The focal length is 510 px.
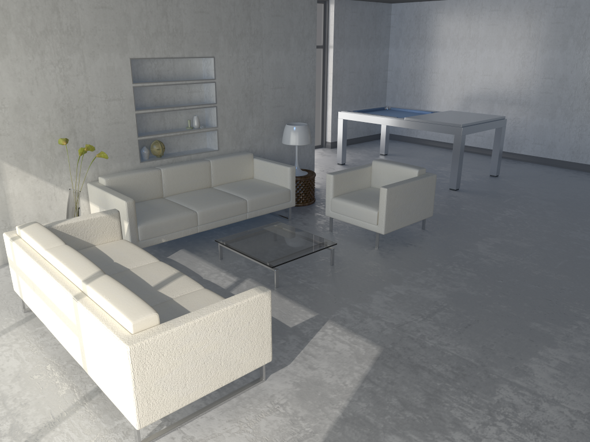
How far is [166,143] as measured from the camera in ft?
17.8

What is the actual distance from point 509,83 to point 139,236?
655 cm

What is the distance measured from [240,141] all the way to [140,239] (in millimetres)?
1957

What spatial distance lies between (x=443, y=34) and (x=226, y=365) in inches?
312

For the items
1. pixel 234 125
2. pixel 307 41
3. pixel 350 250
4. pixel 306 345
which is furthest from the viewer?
pixel 307 41

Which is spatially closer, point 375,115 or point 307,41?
point 307,41

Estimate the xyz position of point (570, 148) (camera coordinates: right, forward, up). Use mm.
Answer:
(4161, 7727, 1094)

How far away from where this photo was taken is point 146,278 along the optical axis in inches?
129

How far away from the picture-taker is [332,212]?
509 centimetres

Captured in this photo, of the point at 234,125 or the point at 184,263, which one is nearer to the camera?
the point at 184,263

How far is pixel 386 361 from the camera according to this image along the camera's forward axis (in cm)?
307

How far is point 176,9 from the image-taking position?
4.90 m

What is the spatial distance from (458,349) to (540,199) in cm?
379

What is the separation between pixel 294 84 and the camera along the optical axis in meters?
6.15

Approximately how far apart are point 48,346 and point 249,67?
362 cm

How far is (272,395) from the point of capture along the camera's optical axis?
278 centimetres

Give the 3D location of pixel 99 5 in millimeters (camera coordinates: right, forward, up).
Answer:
(-1688, 4424, 1868)

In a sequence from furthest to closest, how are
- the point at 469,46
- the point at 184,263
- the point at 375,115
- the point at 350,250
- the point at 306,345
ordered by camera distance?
the point at 469,46 → the point at 375,115 → the point at 350,250 → the point at 184,263 → the point at 306,345

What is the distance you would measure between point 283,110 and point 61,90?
8.43 feet

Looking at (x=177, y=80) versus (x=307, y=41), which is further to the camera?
(x=307, y=41)

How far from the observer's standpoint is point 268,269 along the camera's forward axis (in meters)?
4.31

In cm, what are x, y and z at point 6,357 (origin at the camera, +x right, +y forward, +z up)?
(-175, 310, -83)

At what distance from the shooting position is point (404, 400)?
274cm
